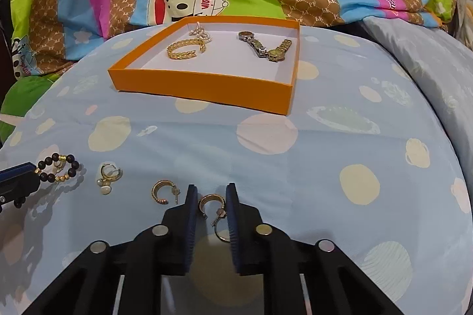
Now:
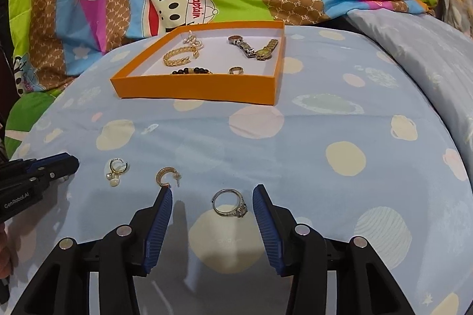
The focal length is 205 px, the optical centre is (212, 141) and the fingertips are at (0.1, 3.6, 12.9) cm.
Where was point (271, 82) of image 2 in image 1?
[287, 90]
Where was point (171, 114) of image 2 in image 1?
[172, 116]
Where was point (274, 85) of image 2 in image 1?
[290, 94]
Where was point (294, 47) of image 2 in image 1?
[307, 50]
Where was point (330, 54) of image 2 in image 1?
[346, 62]
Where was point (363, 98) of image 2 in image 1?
[380, 116]
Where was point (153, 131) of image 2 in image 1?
[151, 134]
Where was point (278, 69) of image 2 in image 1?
[294, 75]
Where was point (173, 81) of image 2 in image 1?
[177, 78]
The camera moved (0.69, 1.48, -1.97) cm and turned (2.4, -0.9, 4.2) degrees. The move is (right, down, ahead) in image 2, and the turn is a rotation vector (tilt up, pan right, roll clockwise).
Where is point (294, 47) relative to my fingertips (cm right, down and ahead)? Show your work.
Match in image 1: (307, 50)
Lens distortion: too large to triangulate
Depth: about 27.2 cm
Right of the camera: about 12.6 cm
Down from the camera: about -14.4 cm
Offset = (right, down, depth) - fingertips = (12.6, -14.4, 27.2) - (0.1, 3.6, 12.9) = (12.5, -18.0, 14.3) cm
Between the fingers? no
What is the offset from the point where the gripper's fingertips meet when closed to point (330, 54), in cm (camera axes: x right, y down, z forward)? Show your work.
Match in image 1: (346, 62)
Lens distortion: too large to triangulate
Depth: about 24.4 cm
Right of the camera: about 17.4 cm
Down from the camera: about -12.8 cm
Offset = (right, down, depth) - fingertips = (17.4, -12.8, 24.4) - (0.1, 3.6, 12.9) = (17.3, -16.4, 11.5) cm
Between the fingers? no
